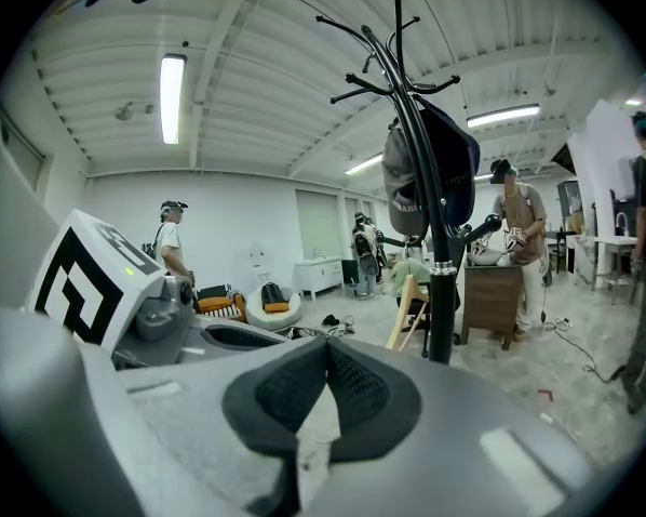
what's the real distance the spot at 244,175 to the spot at 299,255
Answer in meters. Roughly is fine.
=> 2.1 metres
Range to the spot at 245,211 (meters)? Roughly is fine.
=> 3.0 metres
Measure how far the spot at 245,211 and the spot at 347,179 are from each other. Answer in meters. Roughly is fine.
=> 3.0 metres
does the spot at 244,175 sit further than 1.8 metres away from the lens
Yes or no?
=> yes
Estimate depth: the spot at 299,255. Answer in meters. Roughly is fine.
=> 3.7 metres
which is deeper the spot at 347,179 or the spot at 353,399
=> the spot at 347,179
